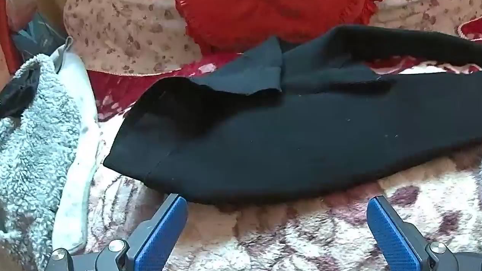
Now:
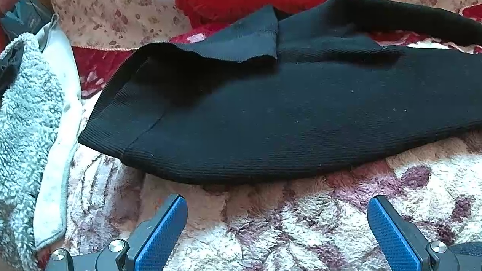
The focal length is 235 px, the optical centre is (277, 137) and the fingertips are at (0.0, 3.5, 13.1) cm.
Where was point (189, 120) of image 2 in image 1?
[203, 148]
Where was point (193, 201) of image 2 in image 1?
[208, 218]
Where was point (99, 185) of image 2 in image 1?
[120, 204]
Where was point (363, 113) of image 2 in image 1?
[358, 140]
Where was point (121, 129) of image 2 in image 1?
[142, 155]
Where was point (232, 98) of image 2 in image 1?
[241, 127]
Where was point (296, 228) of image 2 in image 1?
[297, 242]
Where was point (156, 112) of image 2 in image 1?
[174, 140]
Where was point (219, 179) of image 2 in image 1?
[230, 199]
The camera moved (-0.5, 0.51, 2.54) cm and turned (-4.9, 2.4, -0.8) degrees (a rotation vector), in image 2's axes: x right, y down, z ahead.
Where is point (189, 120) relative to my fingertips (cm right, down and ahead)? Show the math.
Match in image 1: (203, 148)
Lens distortion: small
Corrected for the turn = (203, 148) rotated by (4.9, -2.4, 0.8) degrees = (192, 127)
Disparity in y = 127 − 120 = 7 px, too small to triangulate
Estimated depth ≈ 18.9 cm
Right of the camera ≈ -7.4 cm
Down from the camera ≈ -1.4 cm
From the fingertips = (right, down, depth) − fingertips = (-7.4, -1.4, 18.9) − (0.0, 3.5, 13.1) = (-7.4, -4.9, 5.8) cm
Between the fingers? no
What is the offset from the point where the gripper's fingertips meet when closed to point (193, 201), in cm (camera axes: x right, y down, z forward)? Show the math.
Match in image 1: (208, 218)
Lens distortion: small
Corrected for the turn = (208, 218) rotated by (4.9, -2.4, 0.8) degrees = (198, 196)
Disparity in x = 198 − 193 = 5 px, too small to triangulate
Estimated depth ≈ 16.3 cm
Right of the camera ≈ -6.3 cm
Down from the camera ≈ 4.8 cm
From the fingertips = (right, down, depth) − fingertips = (-6.3, 4.8, 16.3) − (0.0, 3.5, 13.1) = (-6.3, 1.3, 3.2) cm
Between the fingers? no
